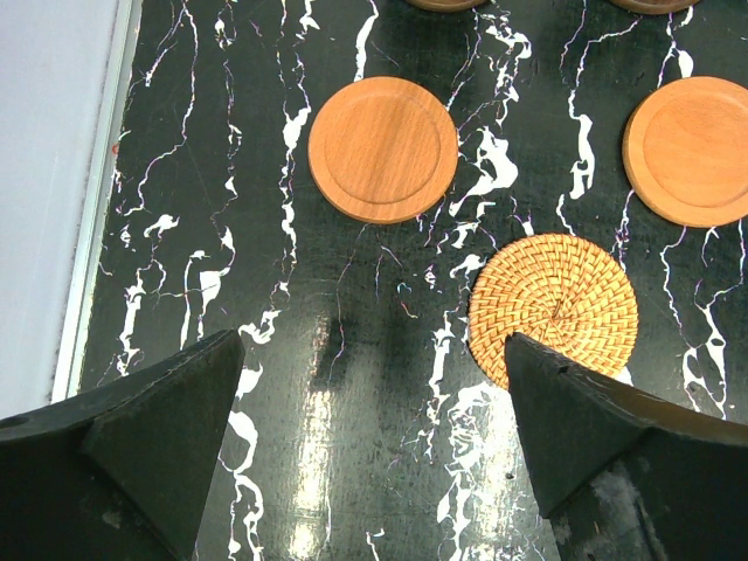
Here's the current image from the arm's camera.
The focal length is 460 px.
[request] I need the actual distance from the woven coaster at 552,286 to the wooden coaster at 382,137, not the on-screen one.
(A) 240 millimeters (B) 41 millimeters (C) 74 millimeters (D) 133 millimeters
[reply] D
[request] Ignore everything else; how wide is the wooden coaster at 382,137?
(A) 47 millimeters (B) 89 millimeters
[reply] B
[request] From this vantage point, how far off is the woven coaster at 552,286?
(A) 264 millimeters (B) 138 millimeters
[reply] A
